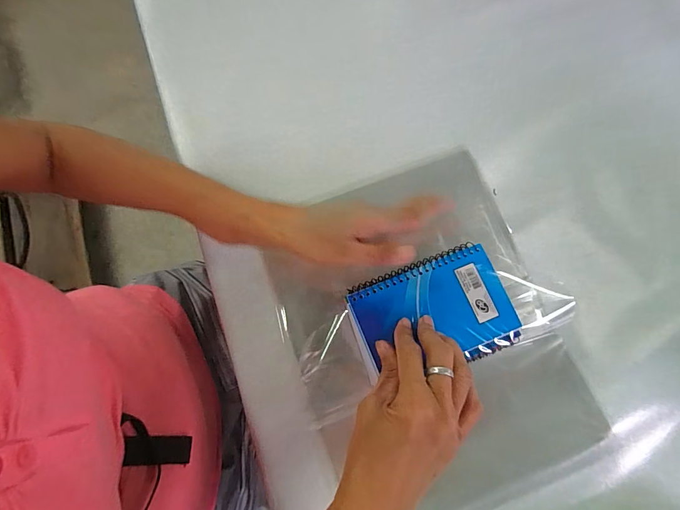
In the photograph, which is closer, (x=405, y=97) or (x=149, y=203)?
(x=149, y=203)

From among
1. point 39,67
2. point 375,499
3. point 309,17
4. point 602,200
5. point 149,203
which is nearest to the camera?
point 375,499

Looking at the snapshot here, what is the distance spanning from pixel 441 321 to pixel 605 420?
0.634 feet

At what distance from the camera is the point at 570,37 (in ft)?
1.529

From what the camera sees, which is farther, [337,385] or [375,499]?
[337,385]

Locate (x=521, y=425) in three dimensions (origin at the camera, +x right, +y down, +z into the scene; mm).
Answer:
(174, 163, 353)

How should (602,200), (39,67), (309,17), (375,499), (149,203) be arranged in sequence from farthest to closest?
1. (39,67)
2. (309,17)
3. (602,200)
4. (149,203)
5. (375,499)

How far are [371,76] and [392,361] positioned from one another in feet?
1.105

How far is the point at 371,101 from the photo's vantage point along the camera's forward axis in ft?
1.425

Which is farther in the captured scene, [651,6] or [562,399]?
[651,6]

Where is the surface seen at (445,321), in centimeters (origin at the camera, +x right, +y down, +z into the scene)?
(9.1, 5.7, 31.6)

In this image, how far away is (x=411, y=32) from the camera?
46.1 cm

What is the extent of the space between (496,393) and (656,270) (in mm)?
217

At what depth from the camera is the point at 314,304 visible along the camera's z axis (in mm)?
375

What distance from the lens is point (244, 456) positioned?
46.4 cm

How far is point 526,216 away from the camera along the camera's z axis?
16.03 inches

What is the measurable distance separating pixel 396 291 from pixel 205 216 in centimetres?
17.6

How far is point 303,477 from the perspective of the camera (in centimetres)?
32.9

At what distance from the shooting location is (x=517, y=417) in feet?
1.165

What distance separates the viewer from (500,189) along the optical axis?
0.410m

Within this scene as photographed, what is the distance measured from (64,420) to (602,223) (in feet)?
1.690

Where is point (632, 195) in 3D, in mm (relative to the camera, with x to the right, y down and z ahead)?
(330, -67, 414)

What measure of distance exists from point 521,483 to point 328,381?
197 millimetres
